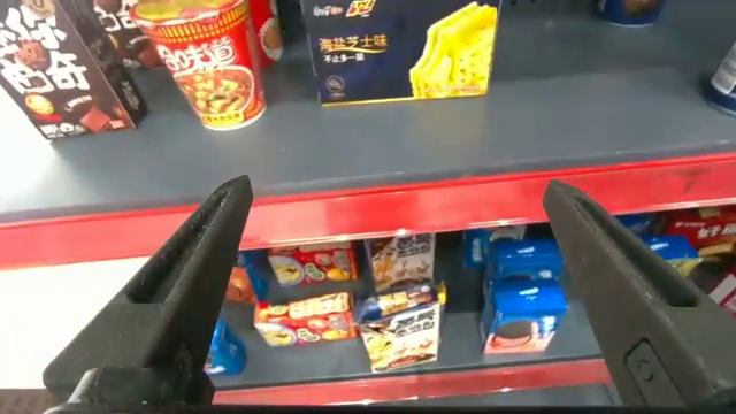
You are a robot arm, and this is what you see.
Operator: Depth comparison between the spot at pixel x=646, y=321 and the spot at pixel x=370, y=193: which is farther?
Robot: the spot at pixel x=370, y=193
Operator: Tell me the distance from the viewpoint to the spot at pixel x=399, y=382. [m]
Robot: 0.578 m
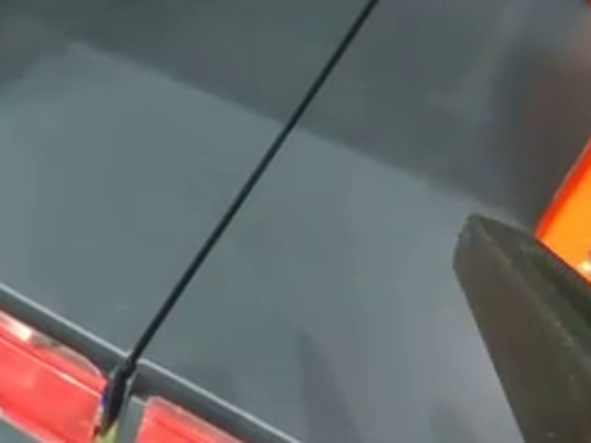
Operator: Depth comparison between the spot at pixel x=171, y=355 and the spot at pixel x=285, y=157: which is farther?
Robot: the spot at pixel x=285, y=157
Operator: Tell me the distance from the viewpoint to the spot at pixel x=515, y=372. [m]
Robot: 0.115 m
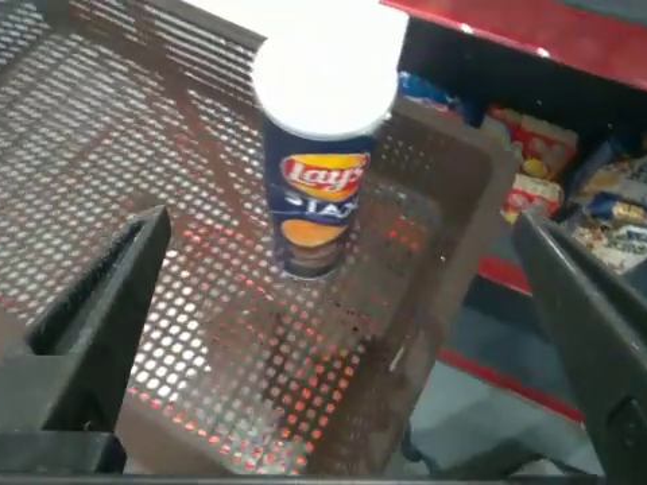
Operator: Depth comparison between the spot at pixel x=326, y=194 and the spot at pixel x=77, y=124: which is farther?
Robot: the spot at pixel x=77, y=124
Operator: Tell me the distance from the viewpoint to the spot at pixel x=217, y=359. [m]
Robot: 0.378 m
